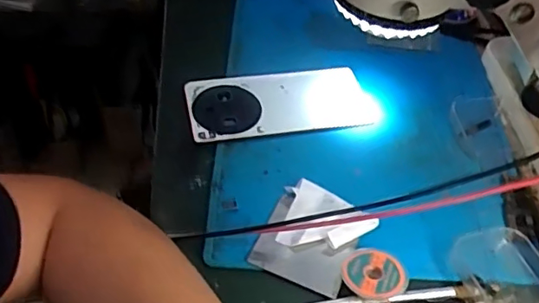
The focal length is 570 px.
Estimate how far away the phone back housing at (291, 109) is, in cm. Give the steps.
Edges: (188, 118), (370, 98)
True size ~ 16.4 cm
Size in pixels = sqrt((370 - 188)**2 + (118 - 98)**2) = 183 px
Distance from the camera = focal length * true size / size in pixels = 570 * 16.4 / 183 = 51.1 cm
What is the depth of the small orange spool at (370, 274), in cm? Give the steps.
Edges: (341, 274), (406, 274)
True size ~ 4.5 cm
Size in pixels = 406 - 341 = 65 px
Distance from the camera = focal length * true size / size in pixels = 570 * 4.5 / 65 = 39.5 cm
